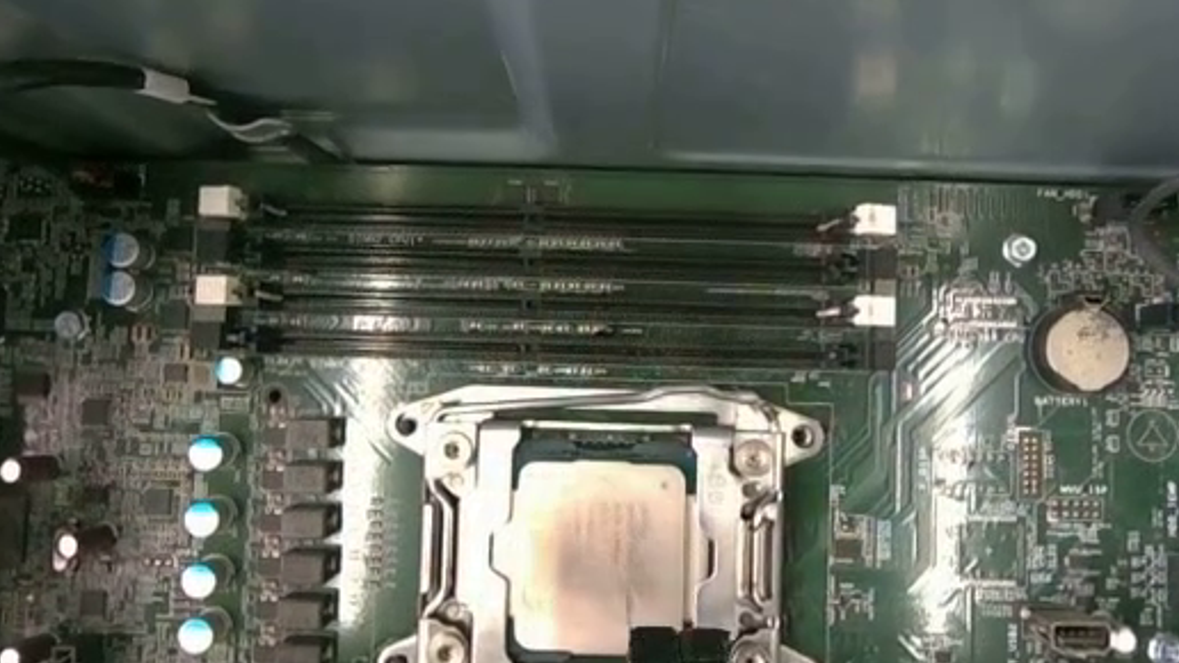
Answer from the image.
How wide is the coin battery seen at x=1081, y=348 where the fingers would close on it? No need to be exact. Roughly 0.02 m.
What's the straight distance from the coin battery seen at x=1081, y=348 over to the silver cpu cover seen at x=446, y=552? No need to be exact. They're about 0.16 m apart.
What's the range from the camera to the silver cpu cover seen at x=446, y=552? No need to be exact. About 0.21 m.
